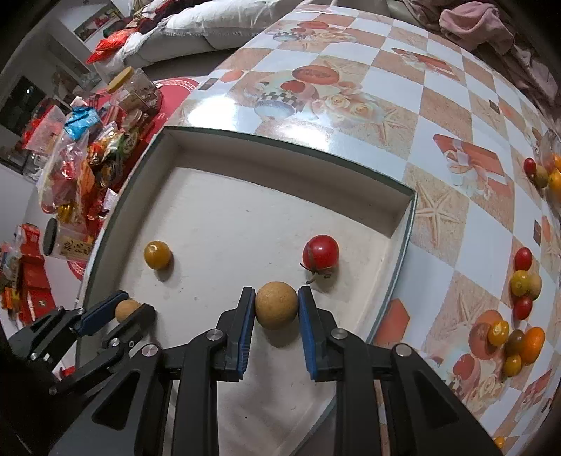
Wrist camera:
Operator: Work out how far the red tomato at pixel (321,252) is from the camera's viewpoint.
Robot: About 120 mm.
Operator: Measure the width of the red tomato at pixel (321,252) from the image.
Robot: That'd be about 22 mm.
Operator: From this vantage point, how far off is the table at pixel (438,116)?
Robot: Approximately 143 mm.
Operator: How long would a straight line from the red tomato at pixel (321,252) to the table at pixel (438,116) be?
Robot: About 191 mm, straight-line.
